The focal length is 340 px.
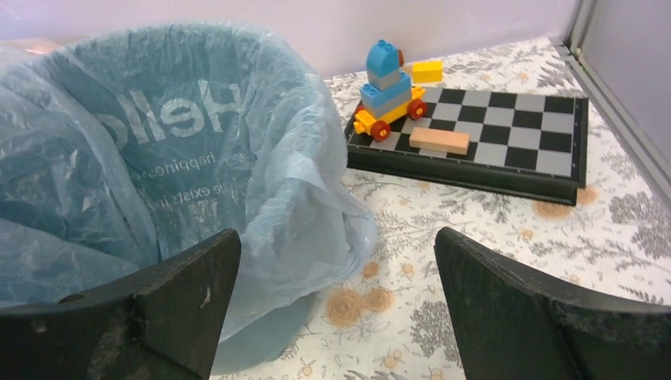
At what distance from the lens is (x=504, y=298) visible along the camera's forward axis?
0.087 m

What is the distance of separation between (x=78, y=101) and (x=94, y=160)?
54 mm

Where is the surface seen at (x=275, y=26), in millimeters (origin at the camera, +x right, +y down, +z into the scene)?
(-113, -301, 612)

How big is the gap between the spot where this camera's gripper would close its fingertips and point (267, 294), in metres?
0.056

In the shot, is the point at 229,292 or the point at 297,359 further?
the point at 297,359

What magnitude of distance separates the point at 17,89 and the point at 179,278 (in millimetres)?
291

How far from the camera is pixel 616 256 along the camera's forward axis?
0.364 meters

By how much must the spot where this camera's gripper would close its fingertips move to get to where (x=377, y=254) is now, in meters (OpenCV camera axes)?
(0.049, 0.057, 0.279)

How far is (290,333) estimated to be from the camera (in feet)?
1.292

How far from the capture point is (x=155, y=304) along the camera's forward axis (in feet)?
0.269

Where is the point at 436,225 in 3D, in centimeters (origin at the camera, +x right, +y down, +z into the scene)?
(12.4, 4.0, 43.6)

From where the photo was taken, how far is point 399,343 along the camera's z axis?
362 millimetres

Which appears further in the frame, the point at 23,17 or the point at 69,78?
the point at 23,17

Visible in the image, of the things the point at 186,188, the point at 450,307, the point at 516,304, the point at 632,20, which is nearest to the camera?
the point at 516,304

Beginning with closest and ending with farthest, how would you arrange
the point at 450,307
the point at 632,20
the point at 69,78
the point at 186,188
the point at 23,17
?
the point at 450,307, the point at 69,78, the point at 186,188, the point at 632,20, the point at 23,17

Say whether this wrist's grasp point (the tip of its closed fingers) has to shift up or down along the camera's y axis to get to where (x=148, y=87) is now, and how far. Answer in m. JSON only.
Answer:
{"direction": "up", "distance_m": 0.114}

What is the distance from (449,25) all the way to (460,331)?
0.625m

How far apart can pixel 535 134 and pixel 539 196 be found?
0.267 ft

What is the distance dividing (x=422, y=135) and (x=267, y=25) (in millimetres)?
361

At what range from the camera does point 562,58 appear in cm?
59.4

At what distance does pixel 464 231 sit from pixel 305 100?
0.942 feet

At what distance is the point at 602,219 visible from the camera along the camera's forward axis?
1.283 ft

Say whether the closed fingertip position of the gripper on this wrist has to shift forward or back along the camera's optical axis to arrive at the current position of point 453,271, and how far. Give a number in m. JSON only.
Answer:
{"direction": "back", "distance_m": 0.024}

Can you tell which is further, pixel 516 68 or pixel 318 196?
pixel 516 68

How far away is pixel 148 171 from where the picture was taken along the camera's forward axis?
34.6 centimetres

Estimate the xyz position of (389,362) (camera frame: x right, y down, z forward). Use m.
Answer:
(0.053, 0.174, 0.353)

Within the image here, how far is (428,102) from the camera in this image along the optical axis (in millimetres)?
518
